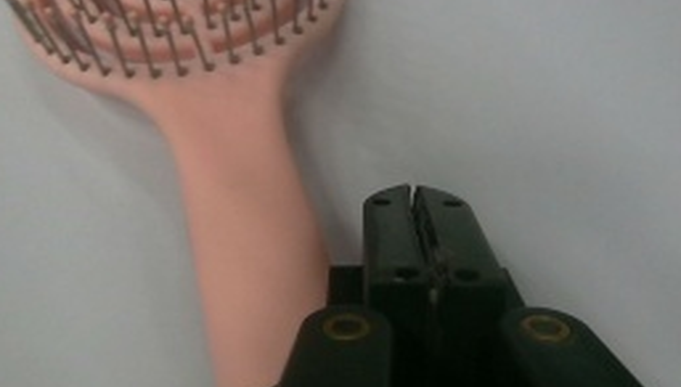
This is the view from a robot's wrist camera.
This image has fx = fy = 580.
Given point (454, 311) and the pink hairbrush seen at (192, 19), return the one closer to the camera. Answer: point (454, 311)
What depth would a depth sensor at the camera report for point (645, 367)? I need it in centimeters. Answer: approx. 11.6 cm
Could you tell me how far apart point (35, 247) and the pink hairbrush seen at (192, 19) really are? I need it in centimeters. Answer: approx. 5.4 cm
